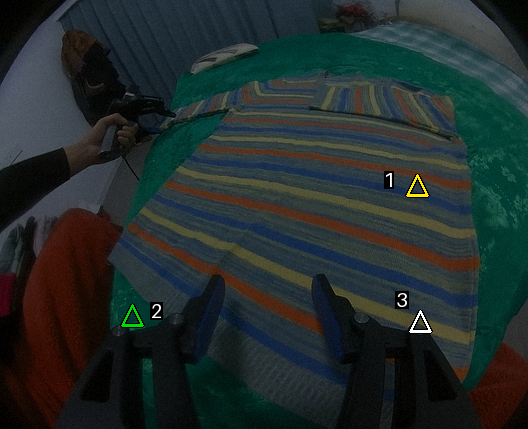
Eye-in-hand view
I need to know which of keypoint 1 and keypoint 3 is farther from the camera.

Keypoint 1.

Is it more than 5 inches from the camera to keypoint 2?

Yes.

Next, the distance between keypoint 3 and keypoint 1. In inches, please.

Approximately 4.6 inches.

